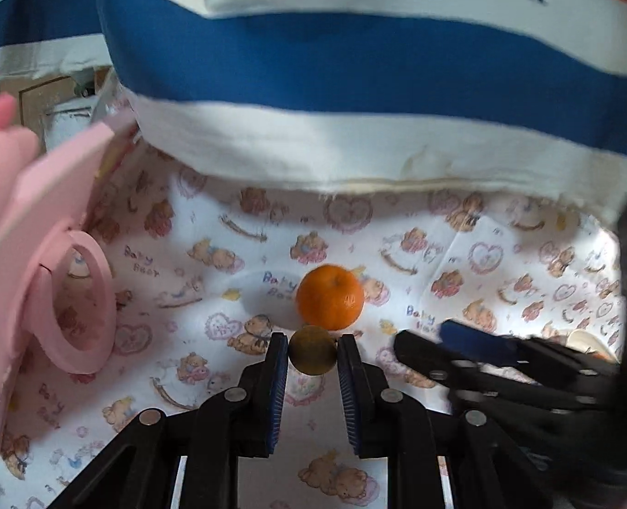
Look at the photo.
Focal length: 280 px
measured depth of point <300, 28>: 0.112 meters.
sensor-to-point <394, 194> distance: 0.196 meters.
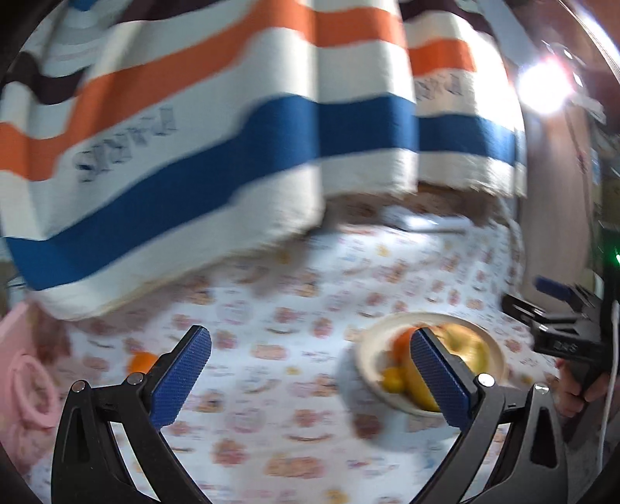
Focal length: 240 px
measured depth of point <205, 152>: 0.191 meters.
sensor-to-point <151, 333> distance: 0.243 meters.
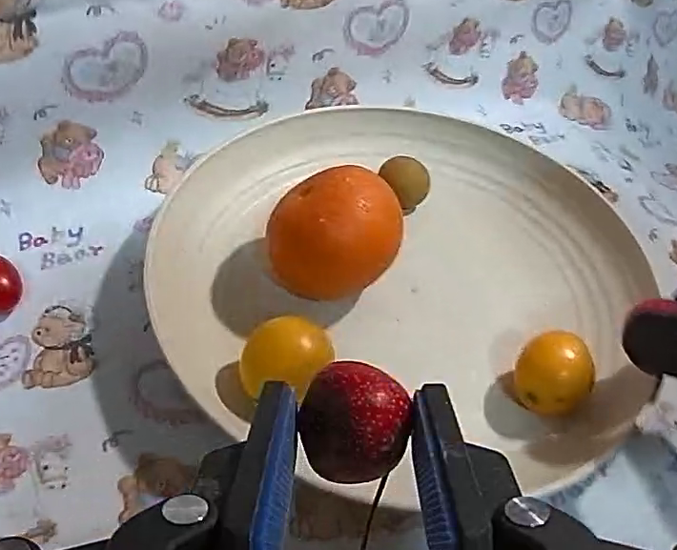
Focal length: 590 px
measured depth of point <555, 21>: 0.324 meters.
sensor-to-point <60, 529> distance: 0.150 meters.
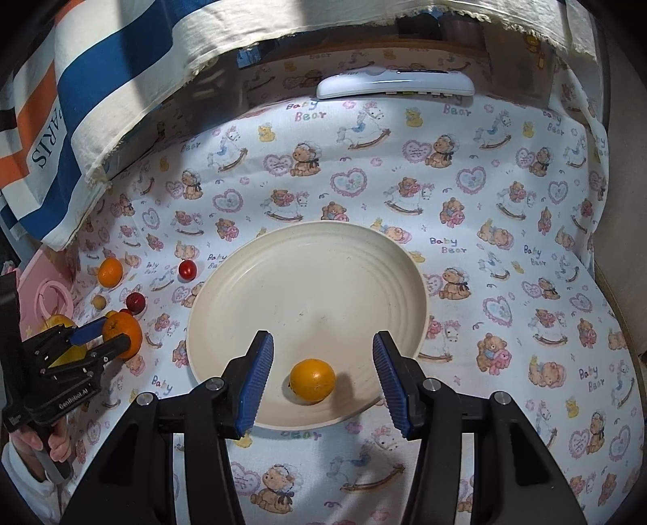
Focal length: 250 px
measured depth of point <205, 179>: 0.231 meters.
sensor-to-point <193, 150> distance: 0.210 meters.
